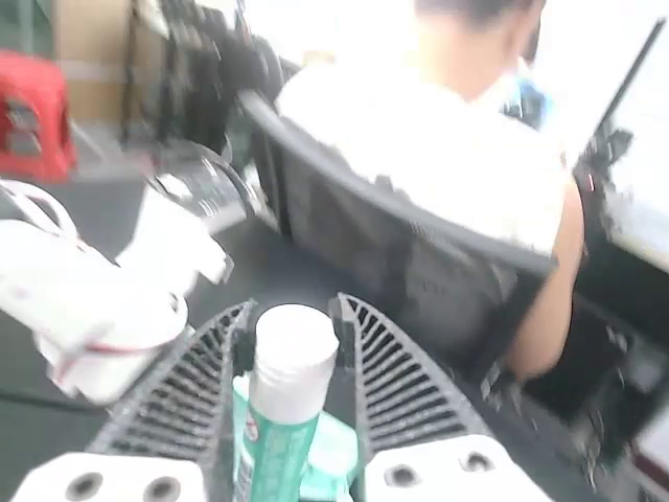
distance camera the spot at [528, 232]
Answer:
roughly 52.2 cm
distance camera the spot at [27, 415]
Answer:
roughly 36.7 cm
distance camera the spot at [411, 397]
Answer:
roughly 9.3 cm
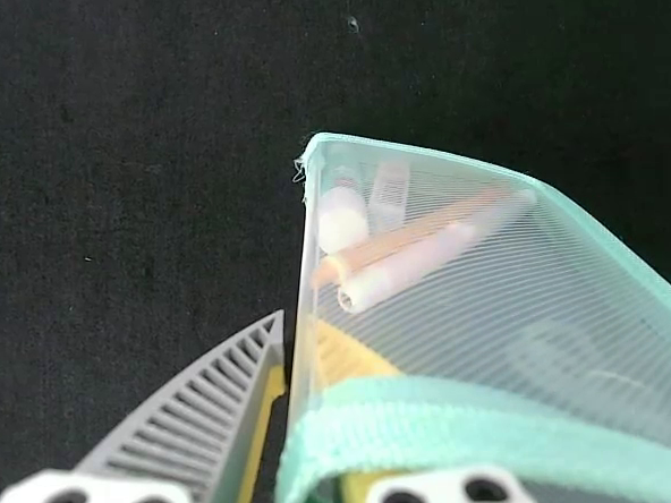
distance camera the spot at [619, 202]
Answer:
roughly 24.2 cm
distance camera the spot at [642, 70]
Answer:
roughly 22.3 cm
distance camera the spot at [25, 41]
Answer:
roughly 21.0 cm
